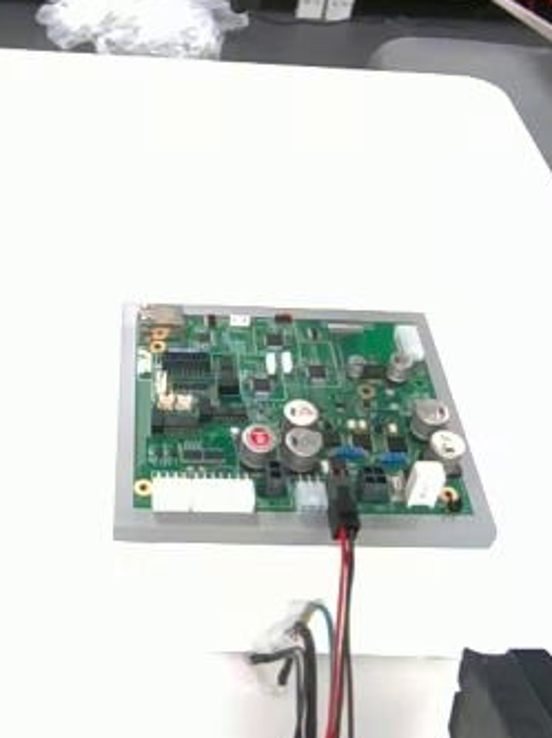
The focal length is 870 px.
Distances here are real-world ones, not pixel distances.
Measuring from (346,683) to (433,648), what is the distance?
8.7 centimetres

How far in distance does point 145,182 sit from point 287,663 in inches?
20.96

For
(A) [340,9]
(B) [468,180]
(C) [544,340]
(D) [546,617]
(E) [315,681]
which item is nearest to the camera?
(E) [315,681]

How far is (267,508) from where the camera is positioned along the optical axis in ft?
1.52

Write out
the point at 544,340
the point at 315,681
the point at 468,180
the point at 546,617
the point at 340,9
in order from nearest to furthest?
the point at 315,681, the point at 546,617, the point at 544,340, the point at 468,180, the point at 340,9

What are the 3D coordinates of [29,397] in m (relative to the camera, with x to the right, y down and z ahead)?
(-0.194, 0.022, 0.675)

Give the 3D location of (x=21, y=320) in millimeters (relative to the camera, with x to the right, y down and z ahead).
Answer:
(-220, -42, 731)

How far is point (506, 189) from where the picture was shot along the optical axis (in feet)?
3.24

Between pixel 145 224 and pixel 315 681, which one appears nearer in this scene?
pixel 315 681

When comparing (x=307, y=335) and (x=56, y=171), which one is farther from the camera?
(x=56, y=171)

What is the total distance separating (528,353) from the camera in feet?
2.62

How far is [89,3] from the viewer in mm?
2333

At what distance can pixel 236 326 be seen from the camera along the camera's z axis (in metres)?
0.56

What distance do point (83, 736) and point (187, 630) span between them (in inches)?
3.56

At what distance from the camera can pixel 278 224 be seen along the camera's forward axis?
0.88m

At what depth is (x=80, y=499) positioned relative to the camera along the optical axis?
618 millimetres

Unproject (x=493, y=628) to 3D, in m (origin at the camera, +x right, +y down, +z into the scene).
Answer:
(0.140, 0.168, 0.604)

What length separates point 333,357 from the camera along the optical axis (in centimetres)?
55.0

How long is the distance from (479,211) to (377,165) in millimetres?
126

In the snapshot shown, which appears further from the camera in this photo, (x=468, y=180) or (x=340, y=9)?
(x=340, y=9)

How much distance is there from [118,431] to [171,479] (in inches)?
1.78

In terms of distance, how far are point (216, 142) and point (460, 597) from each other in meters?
0.57

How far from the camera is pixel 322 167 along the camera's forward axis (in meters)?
0.97
